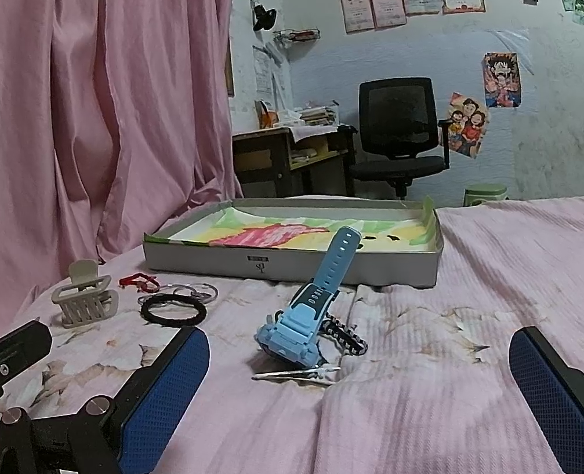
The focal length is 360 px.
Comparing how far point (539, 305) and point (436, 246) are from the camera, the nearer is point (539, 305).
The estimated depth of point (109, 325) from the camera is 0.256 m.
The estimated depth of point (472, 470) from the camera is 0.109 m.
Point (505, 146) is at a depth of 1.884 m.
